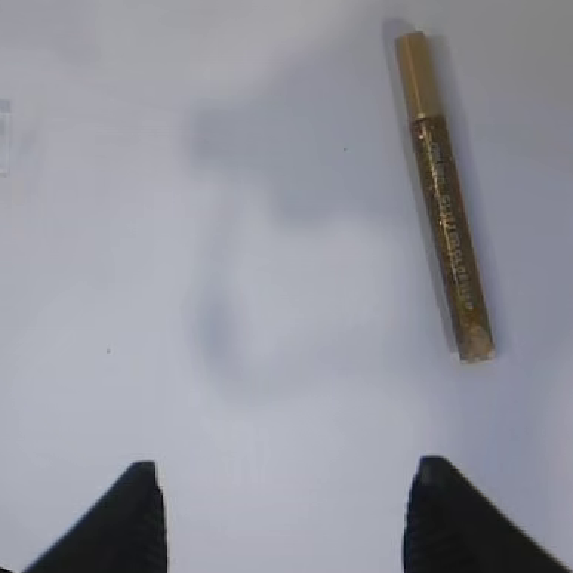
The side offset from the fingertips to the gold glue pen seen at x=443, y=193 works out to 6.6 centimeters to the right.
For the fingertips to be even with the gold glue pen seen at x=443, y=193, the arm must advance 17.4 centimeters.
